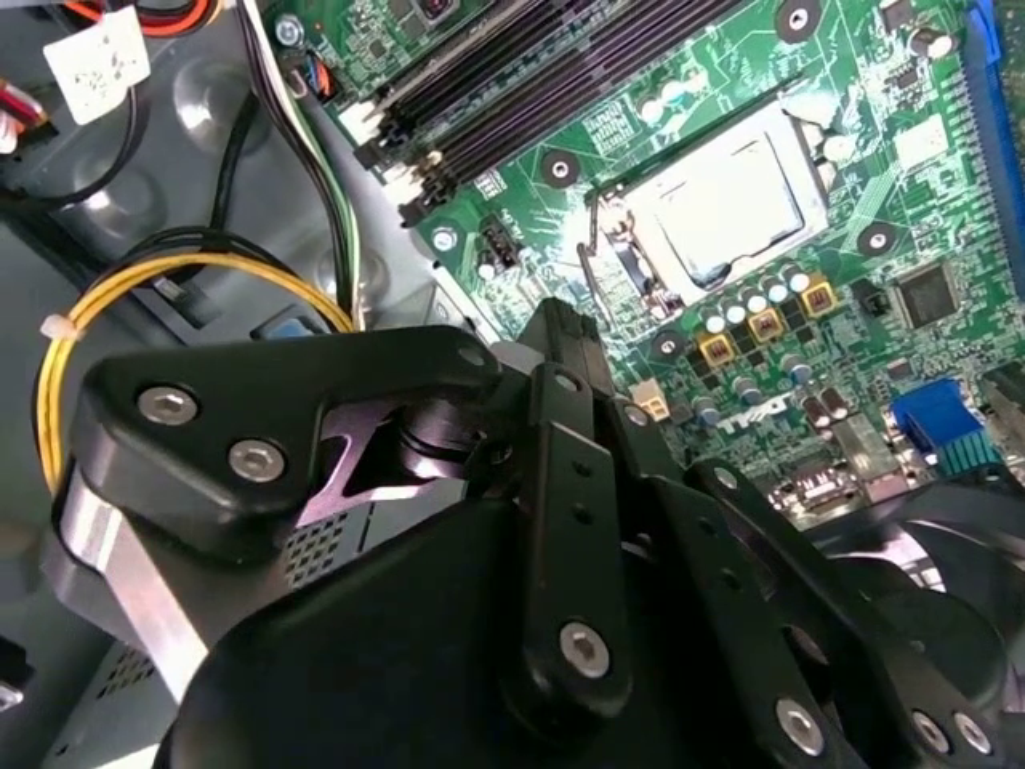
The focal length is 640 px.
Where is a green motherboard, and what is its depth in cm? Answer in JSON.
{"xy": [884, 268], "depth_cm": 21.1}
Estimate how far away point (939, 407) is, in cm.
22.7
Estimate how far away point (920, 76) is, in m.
0.18
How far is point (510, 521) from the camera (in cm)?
8.6
